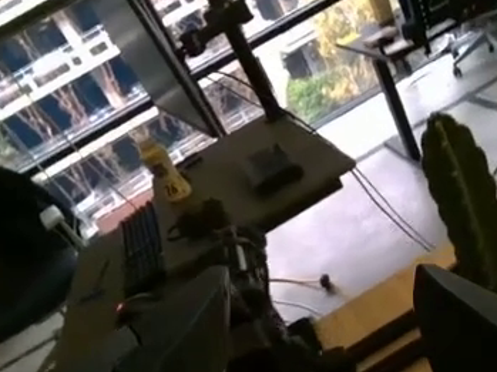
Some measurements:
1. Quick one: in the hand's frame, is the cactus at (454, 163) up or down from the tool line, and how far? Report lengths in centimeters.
It's 7.5cm down in the gripper's frame.
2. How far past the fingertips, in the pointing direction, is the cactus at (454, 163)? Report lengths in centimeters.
38.0cm more.
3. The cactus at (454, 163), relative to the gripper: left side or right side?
For the cactus at (454, 163), it's right.
